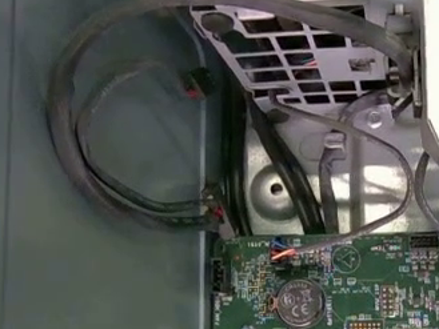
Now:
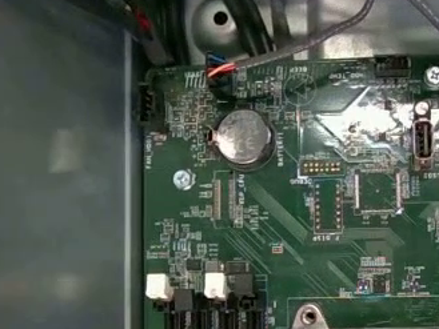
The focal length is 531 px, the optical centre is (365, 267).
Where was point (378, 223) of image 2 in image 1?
out of view
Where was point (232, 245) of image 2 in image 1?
out of view
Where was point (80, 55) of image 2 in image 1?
[171, 252]
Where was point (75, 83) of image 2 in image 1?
[167, 278]
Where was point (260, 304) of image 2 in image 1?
out of view
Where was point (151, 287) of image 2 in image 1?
out of view
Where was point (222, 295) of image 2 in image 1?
out of view
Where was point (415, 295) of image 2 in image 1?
out of view
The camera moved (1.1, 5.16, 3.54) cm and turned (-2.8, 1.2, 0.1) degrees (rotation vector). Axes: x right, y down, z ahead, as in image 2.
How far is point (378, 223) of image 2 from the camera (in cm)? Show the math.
In image 1: out of view, so can't triangulate
Estimated depth ≈ 19.4 cm
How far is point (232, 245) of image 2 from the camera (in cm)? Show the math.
In image 1: out of view, so can't triangulate
Estimated depth ≈ 19.6 cm
